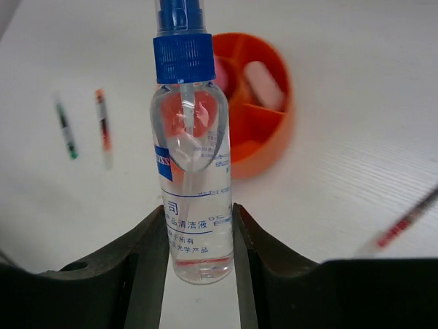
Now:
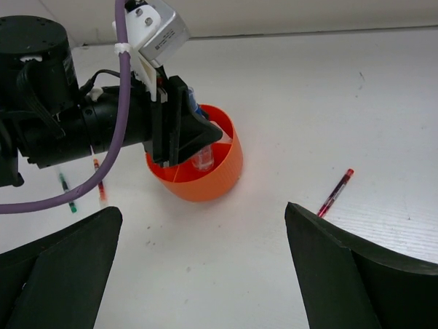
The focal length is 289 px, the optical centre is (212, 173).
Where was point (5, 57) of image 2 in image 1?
moved
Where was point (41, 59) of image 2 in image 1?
moved
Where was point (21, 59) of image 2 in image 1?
moved
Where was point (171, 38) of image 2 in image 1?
moved
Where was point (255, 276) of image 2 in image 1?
hidden
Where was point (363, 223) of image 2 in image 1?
out of view
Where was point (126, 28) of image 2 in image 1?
out of view
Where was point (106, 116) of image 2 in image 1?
moved
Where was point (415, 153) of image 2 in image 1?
out of view
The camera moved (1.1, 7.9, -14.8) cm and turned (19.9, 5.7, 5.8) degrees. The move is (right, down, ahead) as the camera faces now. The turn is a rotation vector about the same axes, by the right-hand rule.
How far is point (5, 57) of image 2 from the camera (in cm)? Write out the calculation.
Match in image 1: it moved, so can't triangulate
Depth ≈ 18.3 cm
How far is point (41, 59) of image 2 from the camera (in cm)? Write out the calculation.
Match in image 1: it moved, so can't triangulate
Depth ≈ 19.0 cm
